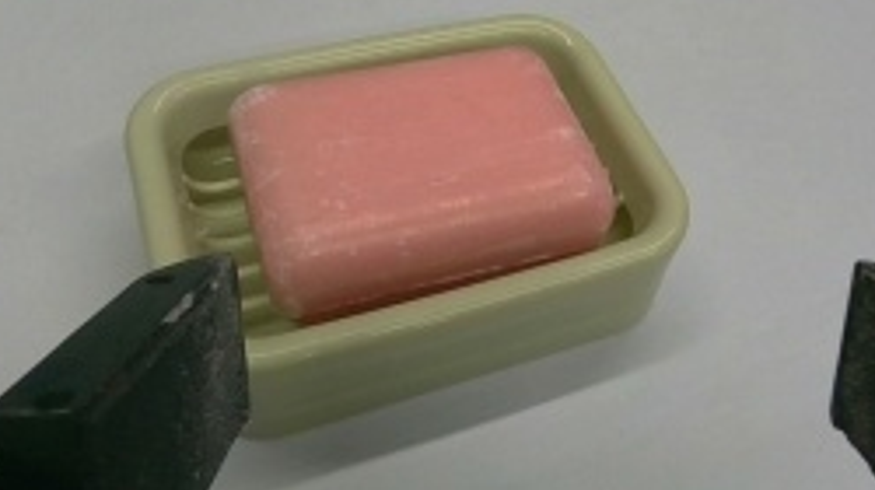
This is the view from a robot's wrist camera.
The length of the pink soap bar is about 2.9 inches.
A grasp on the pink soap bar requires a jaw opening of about 2.1 inches.
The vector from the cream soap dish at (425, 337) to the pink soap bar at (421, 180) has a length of 1.3 inches.
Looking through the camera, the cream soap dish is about 6.3 inches away.
